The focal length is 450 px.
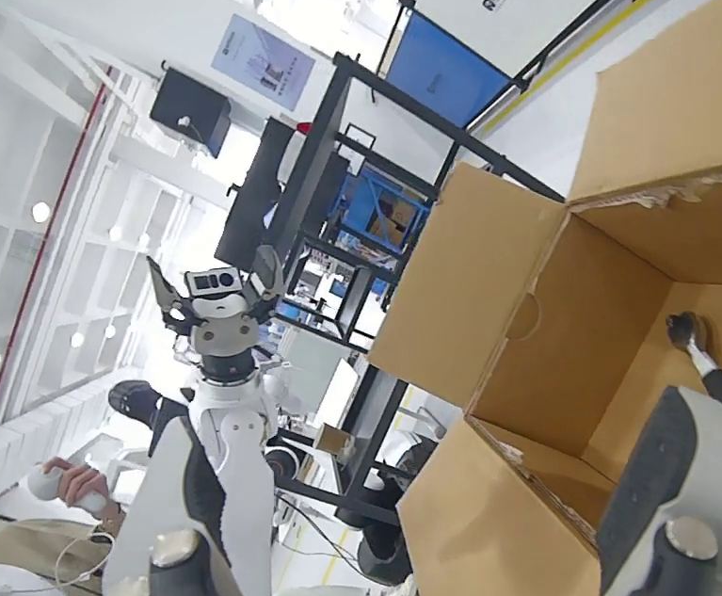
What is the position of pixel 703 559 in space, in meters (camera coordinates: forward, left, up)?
(0.058, -0.053, -0.041)

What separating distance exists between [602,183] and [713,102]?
0.112 meters

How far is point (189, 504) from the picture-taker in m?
0.093

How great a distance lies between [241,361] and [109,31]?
157.33 inches

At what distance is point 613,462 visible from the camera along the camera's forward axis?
1.352 ft

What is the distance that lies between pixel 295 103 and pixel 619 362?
3.762 m

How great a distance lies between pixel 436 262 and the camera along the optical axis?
18.93 inches

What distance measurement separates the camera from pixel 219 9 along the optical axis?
3.666m

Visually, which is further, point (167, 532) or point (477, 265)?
point (477, 265)

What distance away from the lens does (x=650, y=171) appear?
32.1 cm

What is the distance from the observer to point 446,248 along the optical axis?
0.479m

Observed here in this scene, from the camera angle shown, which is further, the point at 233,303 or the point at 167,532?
the point at 233,303

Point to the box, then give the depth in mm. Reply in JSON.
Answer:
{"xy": [699, 251], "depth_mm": 357}

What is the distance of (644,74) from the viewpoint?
359mm

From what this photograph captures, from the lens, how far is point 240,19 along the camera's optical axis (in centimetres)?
367.9

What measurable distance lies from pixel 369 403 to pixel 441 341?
2.123 ft

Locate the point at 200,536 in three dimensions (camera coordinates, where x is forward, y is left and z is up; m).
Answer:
(0.084, 0.030, -0.044)

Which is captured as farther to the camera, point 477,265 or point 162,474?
point 477,265
